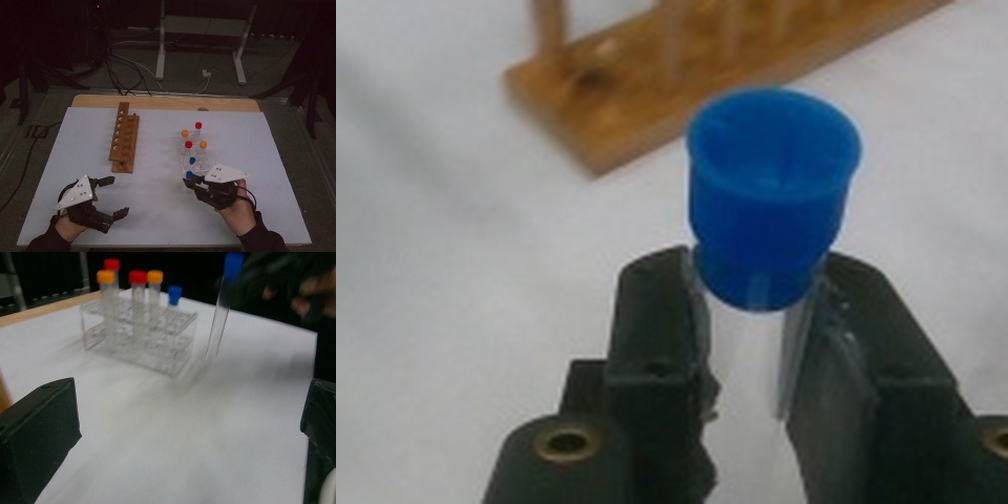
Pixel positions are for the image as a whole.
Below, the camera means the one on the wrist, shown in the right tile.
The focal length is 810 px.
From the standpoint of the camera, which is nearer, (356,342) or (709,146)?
(709,146)

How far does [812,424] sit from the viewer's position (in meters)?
0.089

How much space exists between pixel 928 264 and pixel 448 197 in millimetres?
179

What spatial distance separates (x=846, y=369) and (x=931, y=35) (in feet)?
1.136

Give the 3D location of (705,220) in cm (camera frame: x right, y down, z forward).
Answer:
(0.3, -0.2, 6.5)

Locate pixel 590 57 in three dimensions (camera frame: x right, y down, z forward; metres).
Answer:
(-0.035, -0.083, 0.348)

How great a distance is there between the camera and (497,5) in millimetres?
407

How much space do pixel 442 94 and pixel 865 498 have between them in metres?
0.318

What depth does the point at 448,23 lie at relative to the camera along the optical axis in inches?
15.55

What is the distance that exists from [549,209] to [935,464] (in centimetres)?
24.4

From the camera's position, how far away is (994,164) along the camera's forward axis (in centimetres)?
32.4

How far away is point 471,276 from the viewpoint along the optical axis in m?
0.282

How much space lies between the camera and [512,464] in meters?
0.067

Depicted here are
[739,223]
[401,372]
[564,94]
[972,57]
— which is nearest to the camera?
[739,223]

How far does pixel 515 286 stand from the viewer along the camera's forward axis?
27.9 centimetres

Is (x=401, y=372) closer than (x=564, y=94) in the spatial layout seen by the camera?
Yes

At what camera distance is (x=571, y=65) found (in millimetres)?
344
